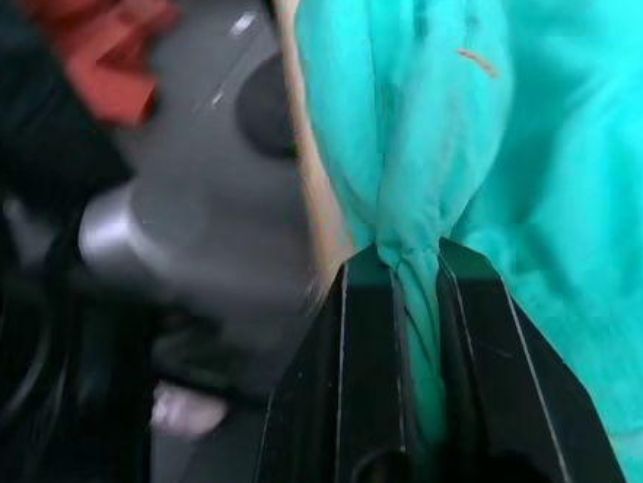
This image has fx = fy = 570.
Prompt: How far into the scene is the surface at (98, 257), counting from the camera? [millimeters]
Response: 394 mm.

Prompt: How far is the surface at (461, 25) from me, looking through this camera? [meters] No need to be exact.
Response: 0.11 m.

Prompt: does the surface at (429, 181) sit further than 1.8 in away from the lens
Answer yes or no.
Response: Yes.

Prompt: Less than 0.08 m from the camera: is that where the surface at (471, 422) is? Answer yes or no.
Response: Yes.

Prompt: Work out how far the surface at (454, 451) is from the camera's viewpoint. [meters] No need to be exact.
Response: 0.07 m.

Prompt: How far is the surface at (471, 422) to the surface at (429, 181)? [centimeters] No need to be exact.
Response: 4 cm.

